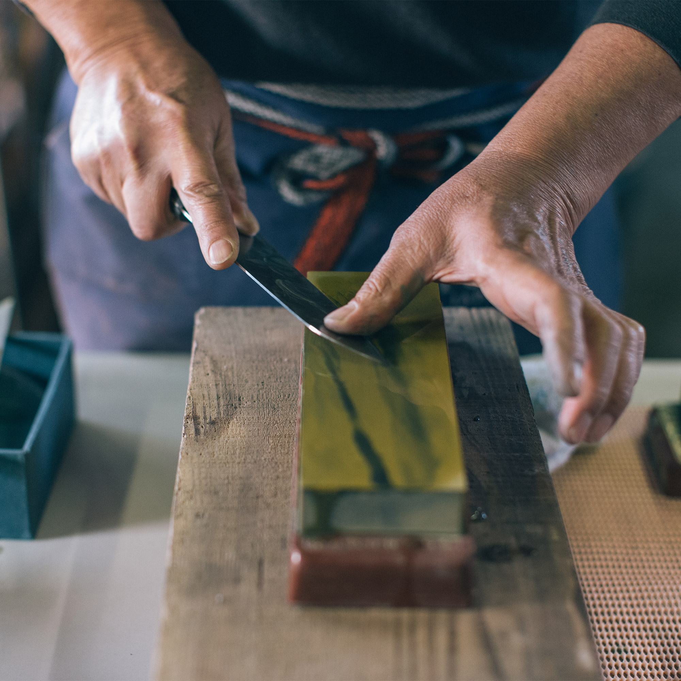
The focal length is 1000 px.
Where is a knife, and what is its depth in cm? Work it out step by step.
Pixel: (286, 287)
Endpoints: (170, 191), (384, 363)
Apparent size = sqrt((384 - 170)^2 + (363 - 191)^2) = 275 px
Real size ≈ 14.2 cm
Distance = focal length * real size / apparent size = 1000 * 14.2 / 275 = 51.6 cm
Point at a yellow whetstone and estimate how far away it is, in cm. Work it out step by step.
Pixel: (378, 462)
Endpoints: (367, 274), (375, 601)
Apparent size = sqrt((375 - 367)^2 + (601 - 274)^2) = 327 px
Real size ≈ 13.4 cm
Distance = focal length * real size / apparent size = 1000 * 13.4 / 327 = 41.0 cm
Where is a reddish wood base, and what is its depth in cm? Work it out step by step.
Pixel: (380, 572)
Endpoints: (288, 570), (468, 572)
Apparent size = sqrt((468 - 288)^2 + (572 - 570)^2) = 180 px
Real size ≈ 7.3 cm
Distance = focal length * real size / apparent size = 1000 * 7.3 / 180 = 40.6 cm
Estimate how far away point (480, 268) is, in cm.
48.4
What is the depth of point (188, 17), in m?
0.639
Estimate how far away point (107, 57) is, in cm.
60.6
